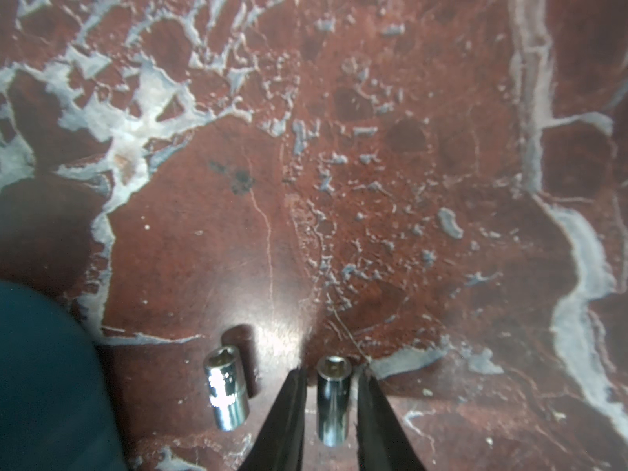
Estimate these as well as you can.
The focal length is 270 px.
**Question:** How far from the camera would you say the upright socket at (333,403) is? Answer in centimetres. Roughly is fine.
**Answer:** Around 9 cm.

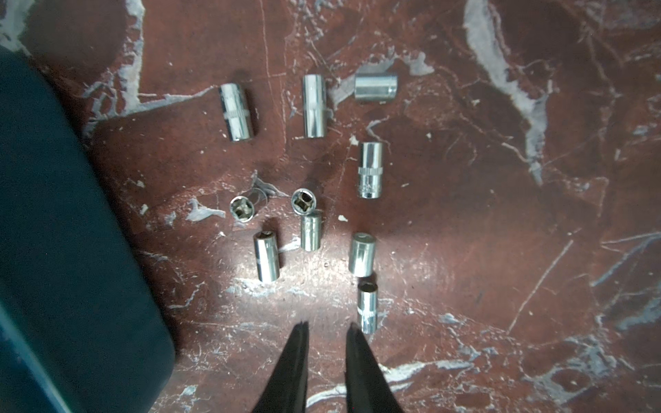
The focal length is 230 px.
**Question:** How far from the camera would you say the nearby socket at (366,308) is? Answer in centimetres. Roughly is fine.
**Answer:** Around 13 cm.

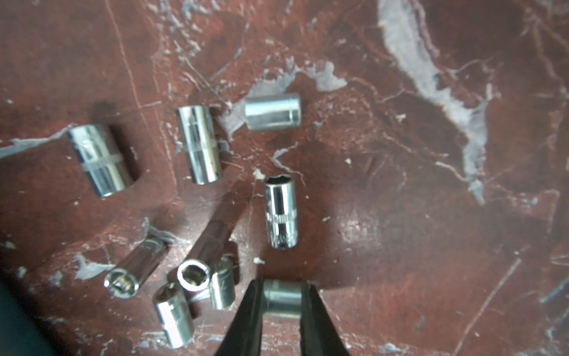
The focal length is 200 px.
**Question:** How far from the camera would you say the socket at (283,298) is? Answer in centimetres. Roughly is fine.
**Answer:** Around 9 cm.

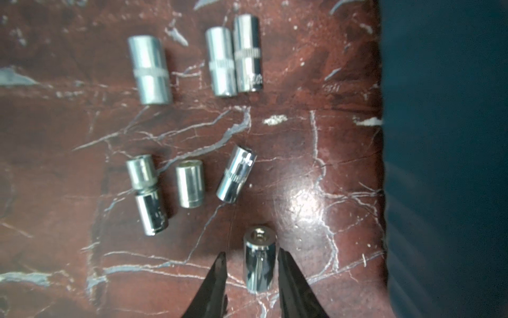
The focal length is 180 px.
**Question:** How far from the camera would you say the lone socket at (260,264) is? Answer in centimetres. Roughly is fine.
**Answer:** Around 9 cm.

